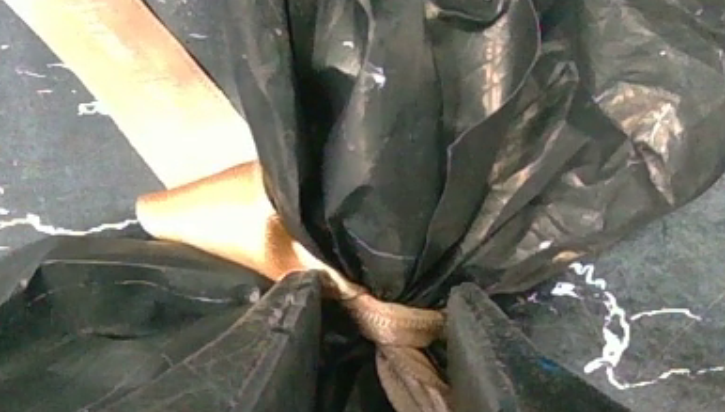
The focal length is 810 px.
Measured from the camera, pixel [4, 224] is 8 inches away.
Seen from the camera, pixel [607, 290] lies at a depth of 7 inches.
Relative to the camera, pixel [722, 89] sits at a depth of 6 inches.
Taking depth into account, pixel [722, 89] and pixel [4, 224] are 7 inches apart.
